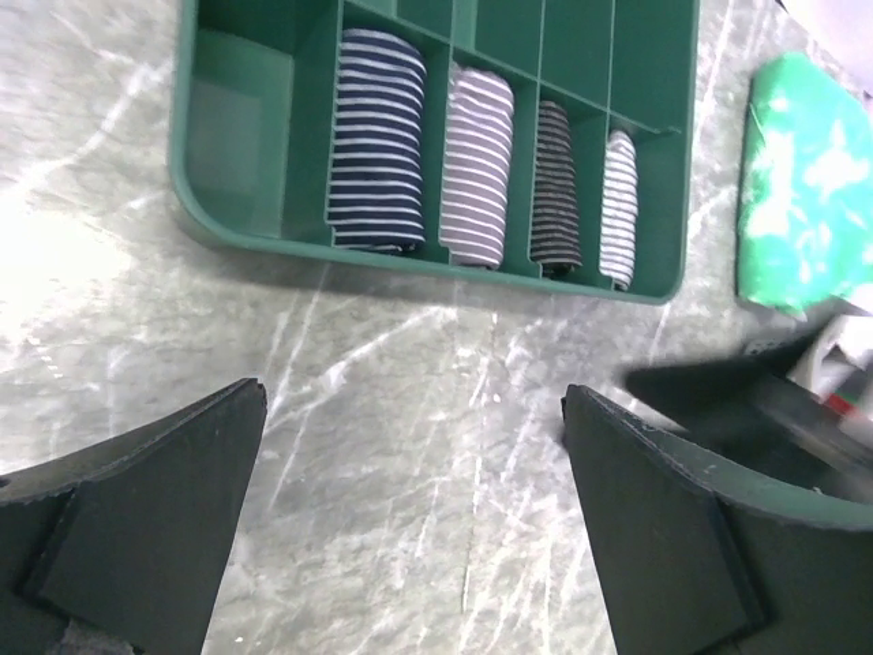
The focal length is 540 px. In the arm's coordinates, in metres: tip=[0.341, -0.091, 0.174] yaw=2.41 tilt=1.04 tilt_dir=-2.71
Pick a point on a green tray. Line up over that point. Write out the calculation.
Green tray: at (225, 123)
Spot straight below the gripper: (255, 371)
Gap right in the image ≈ -0.021 m
Gap up in the image ≈ 0.126 m
Image right, in the arm's axes = (cos(yaw), sin(yaw)) = (cos(2.41), sin(2.41)) = (-0.744, 0.668)
Image up, in the arm's axes = (-sin(yaw), cos(yaw)) = (-0.668, -0.744)
Move = gap right * image right + gap up * image up = -0.021 * (-0.744, 0.668) + 0.126 * (-0.668, -0.744) = (-0.069, -0.108) m
New position = tip + move = (0.341, -0.091) + (-0.069, -0.108) = (0.272, -0.199) m
Distance to move = sqrt((-0.069)^2 + (-0.108)^2) = 0.128 m
Lined up already (within 0.02 m)? 0.128 >= 0.02, so no
